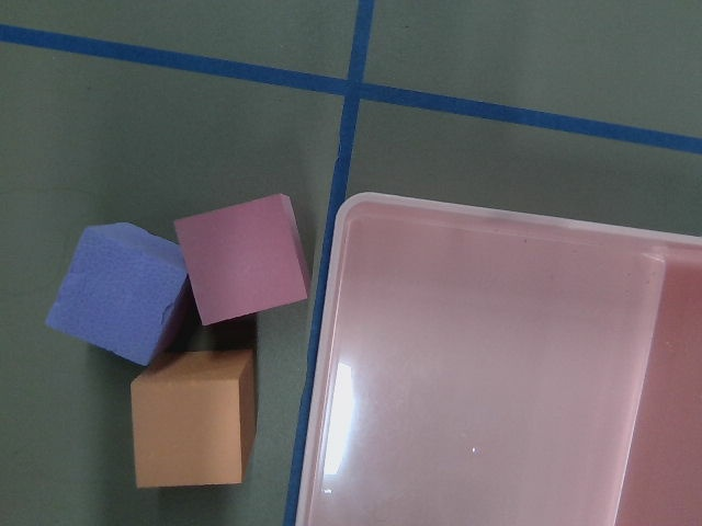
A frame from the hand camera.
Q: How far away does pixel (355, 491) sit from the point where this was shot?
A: Close to 357 mm.
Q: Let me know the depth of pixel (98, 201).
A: 327 mm, roughly.
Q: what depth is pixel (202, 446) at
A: It's about 289 mm away.
